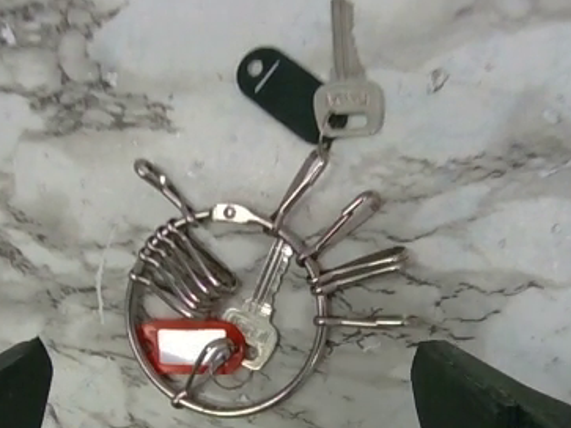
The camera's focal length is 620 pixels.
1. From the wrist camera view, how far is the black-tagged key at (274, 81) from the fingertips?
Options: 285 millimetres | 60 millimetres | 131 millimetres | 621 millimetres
131 millimetres
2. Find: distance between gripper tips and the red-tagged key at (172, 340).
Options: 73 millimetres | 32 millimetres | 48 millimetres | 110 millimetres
110 millimetres
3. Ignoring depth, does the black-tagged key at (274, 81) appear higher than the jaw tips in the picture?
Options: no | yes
yes
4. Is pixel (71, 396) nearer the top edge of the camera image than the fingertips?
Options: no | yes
no
